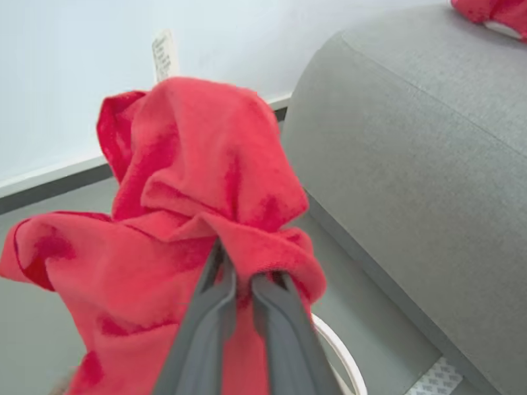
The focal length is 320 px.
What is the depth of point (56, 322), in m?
0.49
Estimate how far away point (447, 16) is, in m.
0.42
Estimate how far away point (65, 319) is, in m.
0.49
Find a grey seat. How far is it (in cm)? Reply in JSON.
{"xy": [471, 137], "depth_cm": 32.5}
